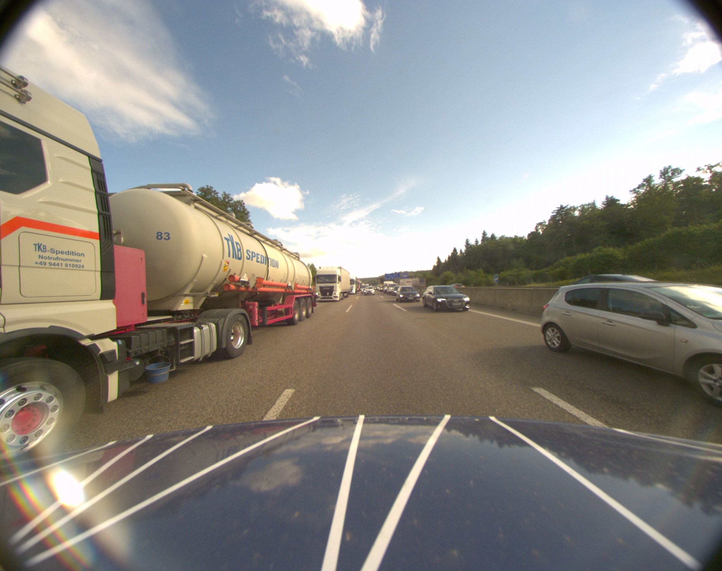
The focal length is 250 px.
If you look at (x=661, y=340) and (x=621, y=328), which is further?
(x=621, y=328)

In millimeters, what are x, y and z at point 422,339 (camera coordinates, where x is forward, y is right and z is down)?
(7593, 1799, 1535)

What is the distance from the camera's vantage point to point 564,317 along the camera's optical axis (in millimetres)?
5013

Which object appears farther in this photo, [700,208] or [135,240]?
[700,208]

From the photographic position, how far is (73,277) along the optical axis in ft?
8.47

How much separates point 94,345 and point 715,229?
47409mm

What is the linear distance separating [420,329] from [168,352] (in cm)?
734

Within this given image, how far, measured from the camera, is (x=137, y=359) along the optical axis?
3.48m

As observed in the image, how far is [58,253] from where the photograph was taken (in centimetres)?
245

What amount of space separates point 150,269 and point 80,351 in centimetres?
210

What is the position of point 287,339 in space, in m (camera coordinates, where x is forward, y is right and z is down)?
(8.35, -2.48, 1.68)

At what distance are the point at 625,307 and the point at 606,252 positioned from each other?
1899 inches

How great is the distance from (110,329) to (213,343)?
2.11 metres

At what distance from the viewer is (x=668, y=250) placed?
30653mm

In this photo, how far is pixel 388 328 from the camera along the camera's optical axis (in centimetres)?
962

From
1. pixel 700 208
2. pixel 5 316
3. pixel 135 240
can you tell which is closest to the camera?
pixel 5 316

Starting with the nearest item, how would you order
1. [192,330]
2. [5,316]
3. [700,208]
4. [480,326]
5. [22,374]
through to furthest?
[5,316] → [22,374] → [192,330] → [480,326] → [700,208]

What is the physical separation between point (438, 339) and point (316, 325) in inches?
224

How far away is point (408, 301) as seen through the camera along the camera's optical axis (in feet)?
79.1

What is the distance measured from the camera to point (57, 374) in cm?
274

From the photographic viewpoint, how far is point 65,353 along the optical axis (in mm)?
2483

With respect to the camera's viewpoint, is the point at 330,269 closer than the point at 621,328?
No

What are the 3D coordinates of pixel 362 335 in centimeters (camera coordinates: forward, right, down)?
(843, -1, 157)
